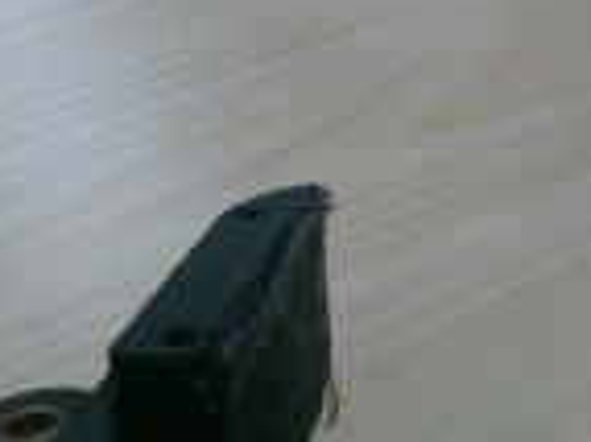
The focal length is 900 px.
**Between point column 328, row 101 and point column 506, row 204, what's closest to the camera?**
point column 506, row 204

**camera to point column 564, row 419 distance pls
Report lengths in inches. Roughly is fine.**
6 in

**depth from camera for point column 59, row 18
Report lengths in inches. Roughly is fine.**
10 in

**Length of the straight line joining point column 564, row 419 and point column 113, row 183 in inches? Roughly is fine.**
4 in

